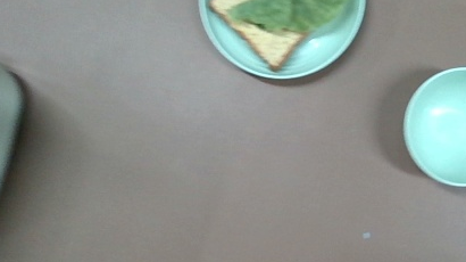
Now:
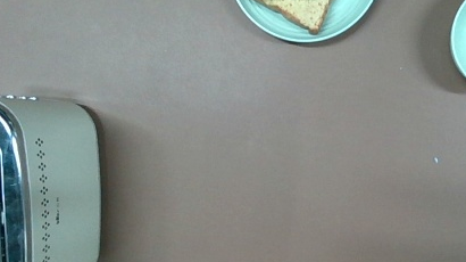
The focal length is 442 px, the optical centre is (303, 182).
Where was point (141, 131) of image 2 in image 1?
[69, 119]
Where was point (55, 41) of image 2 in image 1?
[9, 3]
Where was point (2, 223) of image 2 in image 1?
out of view
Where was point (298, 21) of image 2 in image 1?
[259, 52]
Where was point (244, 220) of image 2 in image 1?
[148, 242]
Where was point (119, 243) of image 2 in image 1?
[9, 229]
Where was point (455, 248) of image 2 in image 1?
out of view
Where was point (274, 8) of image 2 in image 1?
[238, 33]
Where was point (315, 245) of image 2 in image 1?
out of view
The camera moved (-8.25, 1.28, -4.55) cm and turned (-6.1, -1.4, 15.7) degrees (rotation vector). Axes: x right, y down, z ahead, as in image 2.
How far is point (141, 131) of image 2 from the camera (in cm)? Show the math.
Same point in image 1: (69, 119)
Lens distortion: small
Without the rotation = (69, 119) rotated by (6.1, 1.4, -15.7) degrees = (65, 137)
Parallax in x = 65 − 141 = -76 px
Pixels from centre = 65 − 303 = -238 px
Depth = (focal length × move right − pixels from centre × move ahead) ÷ parallax = (442 × (-8.25) − (-238) × (-4.55)) ÷ (-76) = (-3646.5 − 1082.9) ÷ (-76) = -4729.4 ÷ (-76) = 62.2 cm
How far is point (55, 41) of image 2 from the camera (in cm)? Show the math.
Same point in image 1: (9, 3)
Lens distortion: small
Without the rotation = (9, 3) rotated by (6.1, 1.4, -15.7) degrees = (-31, 39)
Parallax in x = -31 − 55 = -86 px
Pixels from centre = -31 − 303 = -334 px
Depth = (focal length × move right − pixels from centre × move ahead) ÷ parallax = (442 × (-8.25) − (-334) × (-4.55)) ÷ (-86) = (-3646.5 − 1519.7) ÷ (-86) = -5166.2 ÷ (-86) = 60.1 cm
